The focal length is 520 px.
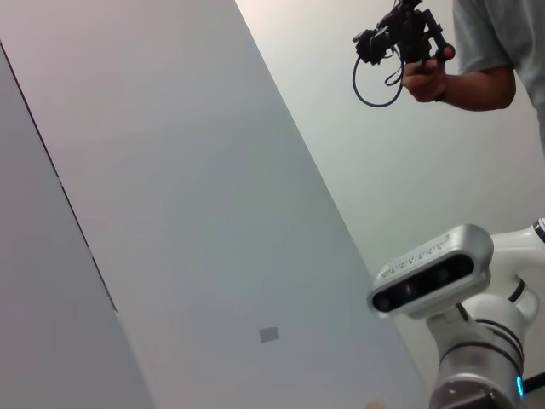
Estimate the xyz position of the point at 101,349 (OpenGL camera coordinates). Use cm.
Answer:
(-24.2, -21.0, -76.9)

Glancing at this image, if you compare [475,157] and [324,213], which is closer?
[324,213]

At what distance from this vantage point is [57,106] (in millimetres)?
856

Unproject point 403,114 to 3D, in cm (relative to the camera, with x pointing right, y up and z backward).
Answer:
(60.5, 40.9, -231.1)

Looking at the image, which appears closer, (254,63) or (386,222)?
(254,63)

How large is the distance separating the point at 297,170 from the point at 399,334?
12.89 inches

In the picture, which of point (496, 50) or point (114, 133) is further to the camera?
point (496, 50)

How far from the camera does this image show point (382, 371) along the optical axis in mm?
860

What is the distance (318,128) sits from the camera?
2.498 metres

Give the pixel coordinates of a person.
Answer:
[481,51]

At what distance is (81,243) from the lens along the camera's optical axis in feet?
2.688

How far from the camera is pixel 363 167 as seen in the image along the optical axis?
2.410 meters

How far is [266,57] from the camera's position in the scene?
260.5cm

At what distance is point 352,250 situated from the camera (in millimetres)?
896

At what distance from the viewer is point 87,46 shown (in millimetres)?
885

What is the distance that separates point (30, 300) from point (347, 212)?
1899mm

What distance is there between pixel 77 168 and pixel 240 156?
267 millimetres

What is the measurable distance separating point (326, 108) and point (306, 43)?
0.331m
